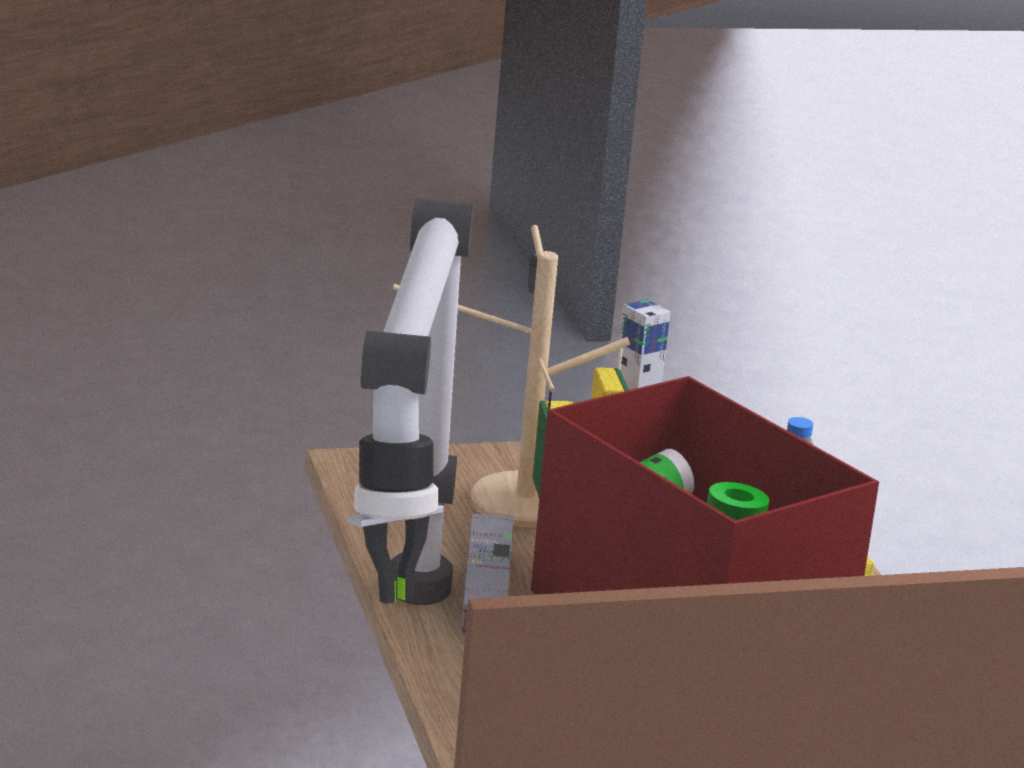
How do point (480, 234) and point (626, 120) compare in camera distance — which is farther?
point (480, 234)

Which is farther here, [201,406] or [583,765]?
[201,406]

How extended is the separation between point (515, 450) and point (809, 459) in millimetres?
541

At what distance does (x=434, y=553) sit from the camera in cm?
256.4

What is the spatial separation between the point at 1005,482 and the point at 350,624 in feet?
4.59

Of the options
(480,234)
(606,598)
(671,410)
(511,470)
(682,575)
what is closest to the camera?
(606,598)

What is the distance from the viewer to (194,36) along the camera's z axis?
5.89 m

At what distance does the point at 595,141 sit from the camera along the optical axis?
191.64 inches

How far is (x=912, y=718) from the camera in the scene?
7.455 ft

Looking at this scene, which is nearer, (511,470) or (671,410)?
(671,410)

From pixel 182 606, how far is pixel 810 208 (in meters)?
2.56

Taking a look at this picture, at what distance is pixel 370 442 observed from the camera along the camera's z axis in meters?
2.14

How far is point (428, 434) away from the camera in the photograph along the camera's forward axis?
8.144 ft

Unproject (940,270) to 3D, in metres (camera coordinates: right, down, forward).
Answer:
(1.003, -0.266, 5.556)

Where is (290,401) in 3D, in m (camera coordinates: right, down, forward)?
(-0.428, 0.034, 4.579)

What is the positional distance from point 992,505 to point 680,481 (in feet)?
6.43

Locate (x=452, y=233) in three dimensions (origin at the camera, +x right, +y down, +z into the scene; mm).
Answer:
(-58, -147, 2312)

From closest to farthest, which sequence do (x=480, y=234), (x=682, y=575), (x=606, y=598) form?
(x=606, y=598), (x=682, y=575), (x=480, y=234)

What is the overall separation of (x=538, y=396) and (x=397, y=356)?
2.121ft

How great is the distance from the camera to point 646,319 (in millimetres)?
2874

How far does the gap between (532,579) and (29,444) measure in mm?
1925

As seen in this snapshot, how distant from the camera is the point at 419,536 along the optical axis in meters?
2.18

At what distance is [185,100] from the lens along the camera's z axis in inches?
233.69
